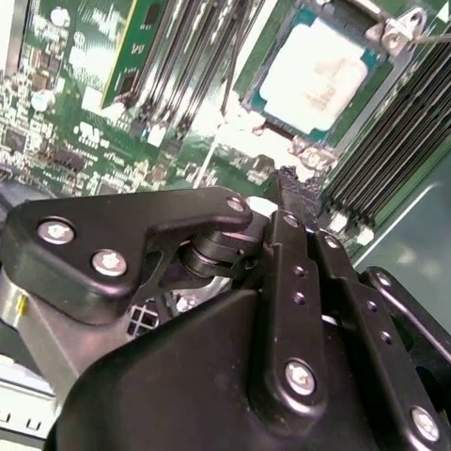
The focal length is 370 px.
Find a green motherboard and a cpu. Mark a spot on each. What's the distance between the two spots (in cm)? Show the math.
Green motherboard: at (81, 122), depth ≈ 20.8 cm
Cpu: at (319, 70), depth ≈ 18.1 cm
Gap in the image plane ≈ 13.1 cm
Depth gap = 20.8 − 18.1 = 2.7 cm
Distance = √(gap in the image plane² + depth gap²) = √(13.1² + 2.7²) = 13.4 cm
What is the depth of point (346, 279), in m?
0.102
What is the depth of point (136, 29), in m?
0.158
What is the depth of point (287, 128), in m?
0.202
